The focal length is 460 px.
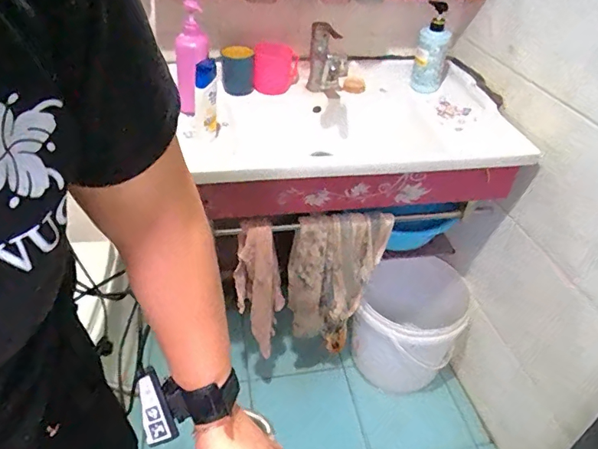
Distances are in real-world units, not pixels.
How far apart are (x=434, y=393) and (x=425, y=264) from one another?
376 millimetres

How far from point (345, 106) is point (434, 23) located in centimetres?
28.1

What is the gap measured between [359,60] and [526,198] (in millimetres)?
532

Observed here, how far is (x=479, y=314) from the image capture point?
4.183 ft

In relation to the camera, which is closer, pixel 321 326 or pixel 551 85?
pixel 551 85

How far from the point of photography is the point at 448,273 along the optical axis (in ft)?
4.38

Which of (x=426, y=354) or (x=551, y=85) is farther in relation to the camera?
(x=426, y=354)

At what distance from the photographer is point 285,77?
115.6 cm

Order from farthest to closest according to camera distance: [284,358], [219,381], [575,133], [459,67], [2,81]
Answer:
[284,358], [459,67], [575,133], [219,381], [2,81]

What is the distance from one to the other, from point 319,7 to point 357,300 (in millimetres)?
726

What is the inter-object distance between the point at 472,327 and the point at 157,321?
1.10m

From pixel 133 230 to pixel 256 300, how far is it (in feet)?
2.46

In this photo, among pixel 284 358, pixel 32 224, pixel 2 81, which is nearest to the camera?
pixel 2 81

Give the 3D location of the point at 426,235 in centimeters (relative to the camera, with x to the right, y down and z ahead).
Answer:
(32.4, 2.8, 118.1)

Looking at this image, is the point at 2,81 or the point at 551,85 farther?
the point at 551,85

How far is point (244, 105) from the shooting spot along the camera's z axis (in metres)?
1.19

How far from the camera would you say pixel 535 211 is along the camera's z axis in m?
1.01

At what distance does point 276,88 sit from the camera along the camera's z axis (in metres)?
1.14

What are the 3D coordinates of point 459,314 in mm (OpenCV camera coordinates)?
(462, 260, 1337)

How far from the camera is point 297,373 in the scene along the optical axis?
137.5cm

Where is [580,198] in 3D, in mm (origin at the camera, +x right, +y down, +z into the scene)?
(558, -53, 921)

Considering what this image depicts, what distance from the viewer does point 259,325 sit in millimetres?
1147

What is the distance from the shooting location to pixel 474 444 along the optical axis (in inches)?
49.49
